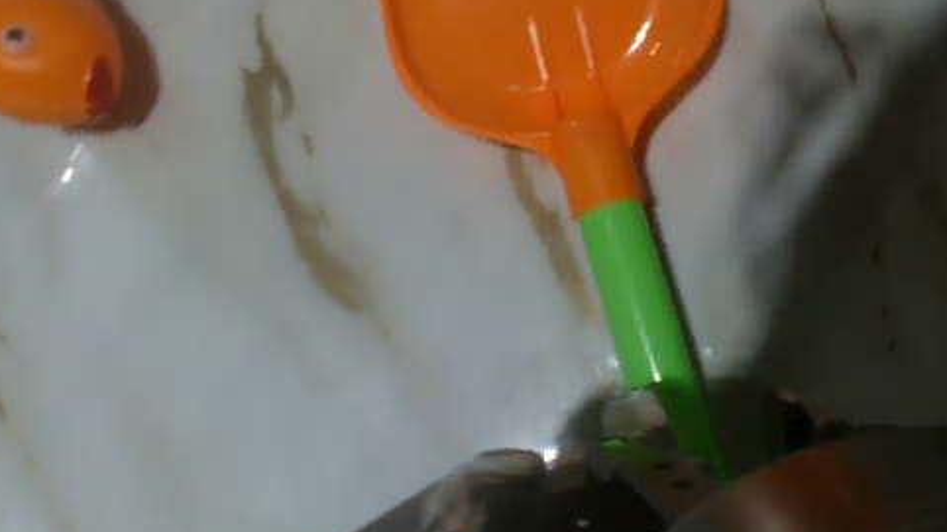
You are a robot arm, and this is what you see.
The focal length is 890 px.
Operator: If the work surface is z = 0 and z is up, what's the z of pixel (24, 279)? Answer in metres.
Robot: 0.000
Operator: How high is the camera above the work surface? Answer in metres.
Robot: 0.271
